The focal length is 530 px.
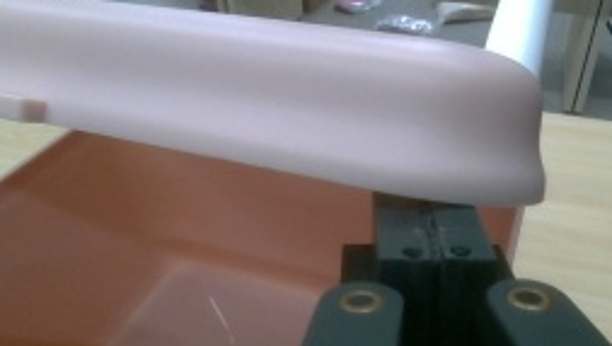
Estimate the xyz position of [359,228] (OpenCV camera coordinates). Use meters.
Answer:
(0.030, 0.031, 0.288)

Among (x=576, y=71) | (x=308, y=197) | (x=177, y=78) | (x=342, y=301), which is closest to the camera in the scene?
(x=342, y=301)

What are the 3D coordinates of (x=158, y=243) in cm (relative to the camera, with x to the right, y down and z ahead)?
(-9.2, 4.5, 34.4)

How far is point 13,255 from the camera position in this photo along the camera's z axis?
0.256 meters

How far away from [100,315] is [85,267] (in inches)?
1.33

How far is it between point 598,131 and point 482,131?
0.438m

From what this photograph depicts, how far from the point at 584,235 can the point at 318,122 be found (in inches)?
12.97

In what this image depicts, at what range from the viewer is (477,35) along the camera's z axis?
6.491ft

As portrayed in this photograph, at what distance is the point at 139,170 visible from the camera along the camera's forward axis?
12.30 inches

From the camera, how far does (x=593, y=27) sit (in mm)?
1423

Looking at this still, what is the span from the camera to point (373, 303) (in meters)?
0.070

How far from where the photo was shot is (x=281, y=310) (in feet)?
1.071

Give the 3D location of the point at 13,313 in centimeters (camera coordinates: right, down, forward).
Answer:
(-13.5, 6.6, 26.0)

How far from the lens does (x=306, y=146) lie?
88 millimetres

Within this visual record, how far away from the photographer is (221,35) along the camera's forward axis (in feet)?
0.297

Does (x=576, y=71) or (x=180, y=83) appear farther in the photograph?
(x=576, y=71)

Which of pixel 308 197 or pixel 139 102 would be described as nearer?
pixel 139 102

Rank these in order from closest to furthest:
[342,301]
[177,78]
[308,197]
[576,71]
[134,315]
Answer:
[342,301] < [177,78] < [308,197] < [134,315] < [576,71]

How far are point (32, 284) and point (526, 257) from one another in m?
0.287

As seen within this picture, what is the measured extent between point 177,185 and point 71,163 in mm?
62

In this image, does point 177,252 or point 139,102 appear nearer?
point 139,102

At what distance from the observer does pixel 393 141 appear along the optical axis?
8.1cm
